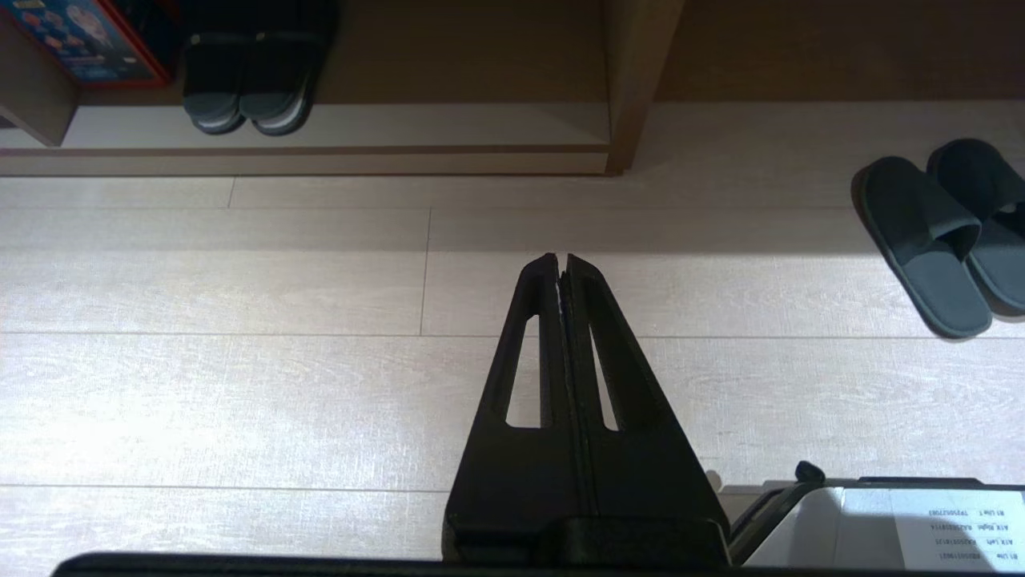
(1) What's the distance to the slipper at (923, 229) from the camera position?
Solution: 0.689 m
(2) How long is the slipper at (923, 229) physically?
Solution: 0.267 m
